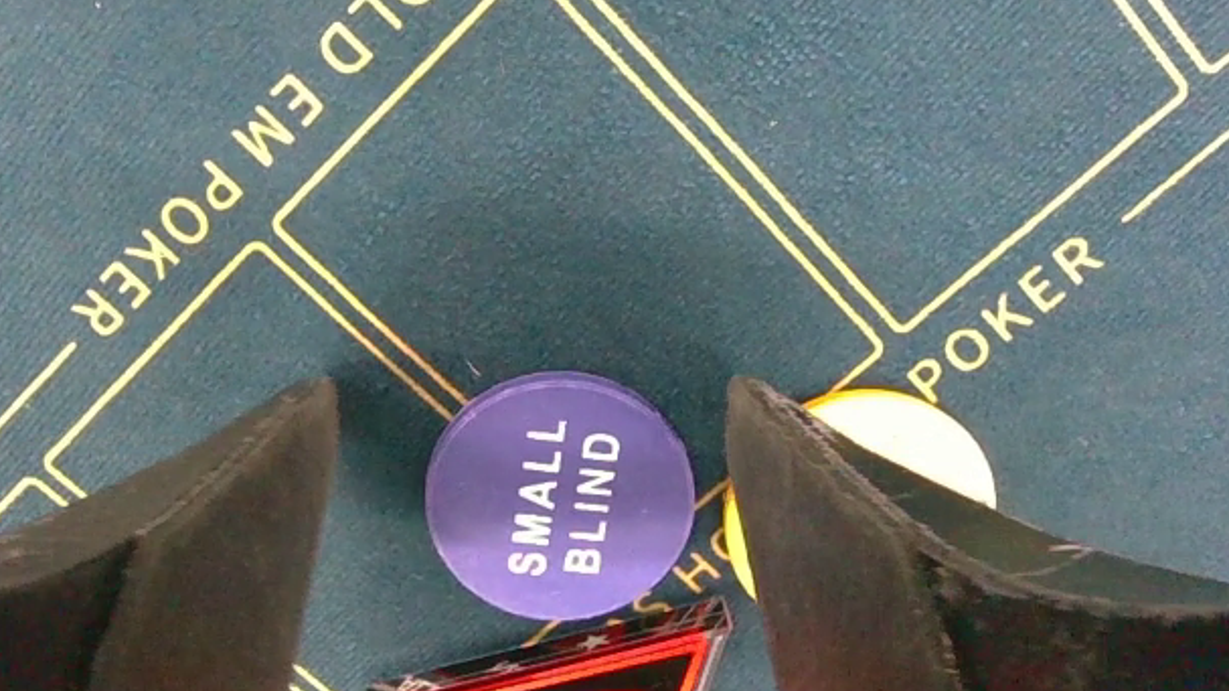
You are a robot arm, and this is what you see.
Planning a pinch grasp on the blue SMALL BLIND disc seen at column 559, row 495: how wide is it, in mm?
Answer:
About 47 mm, judging by the image.
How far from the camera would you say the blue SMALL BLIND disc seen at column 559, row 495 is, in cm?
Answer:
About 15.5 cm.
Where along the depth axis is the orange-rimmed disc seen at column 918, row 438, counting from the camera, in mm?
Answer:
153 mm from the camera.
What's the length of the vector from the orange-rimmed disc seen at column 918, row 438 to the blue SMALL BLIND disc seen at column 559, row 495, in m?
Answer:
0.063 m or so.
